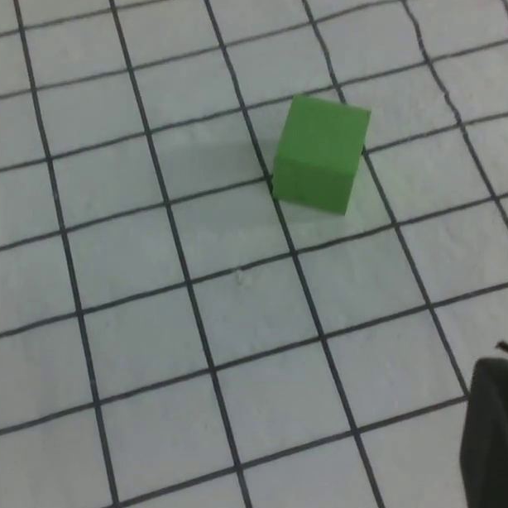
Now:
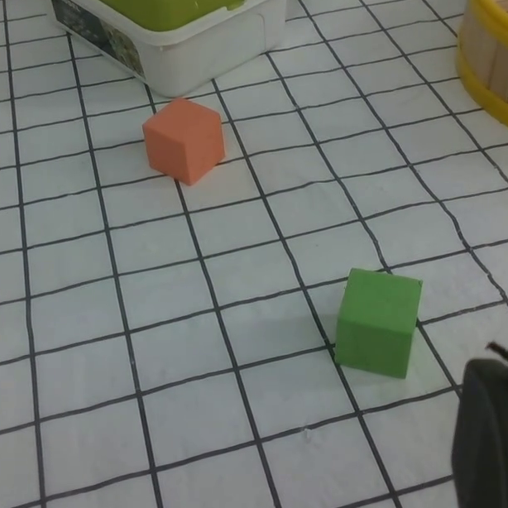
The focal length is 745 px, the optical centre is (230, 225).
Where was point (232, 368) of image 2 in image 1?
[163, 203]
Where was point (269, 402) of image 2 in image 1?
[201, 240]
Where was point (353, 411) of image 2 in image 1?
[288, 251]
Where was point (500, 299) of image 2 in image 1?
[454, 123]
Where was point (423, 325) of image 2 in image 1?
[369, 154]
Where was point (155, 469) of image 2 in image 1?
[81, 312]
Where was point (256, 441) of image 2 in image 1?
[186, 282]
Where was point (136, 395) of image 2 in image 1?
[60, 232]
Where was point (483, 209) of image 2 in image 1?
[450, 11]
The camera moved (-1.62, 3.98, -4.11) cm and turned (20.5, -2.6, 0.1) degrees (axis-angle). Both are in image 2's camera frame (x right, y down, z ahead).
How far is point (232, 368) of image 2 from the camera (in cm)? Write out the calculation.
Match in image 1: (163, 203)
Lens distortion: small
With the camera's turn undone = (163, 203) rotated by (-20.5, 2.6, -0.1) degrees = (195, 479)
Disparity in y = 479 − 368 = 111 px
Pixels from centre = 479 − 225 = 254 px
Depth = (focal length × move down − pixels from centre × move ahead) ÷ disparity = (745 × 3.98 − 254 × (-4.11)) ÷ 111 = (2965.1 − (-1043.94)) ÷ 111 = 4009.04 ÷ 111 = 36.1 cm
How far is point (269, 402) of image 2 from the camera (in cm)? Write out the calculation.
Match in image 1: (201, 240)
Lens distortion: small
With the camera's turn undone = (201, 240) rotated by (-20.5, 2.6, -0.1) degrees = (235, 521)
Disparity in y = 521 − 402 = 119 px
Pixels from centre = 521 − 225 = 296 px
Depth = (focal length × move down − pixels from centre × move ahead) ÷ disparity = (745 × 3.98 − 296 × (-4.11)) ÷ 119 = (2965.1 − (-1216.56)) ÷ 119 = 4181.66 ÷ 119 = 35.1 cm
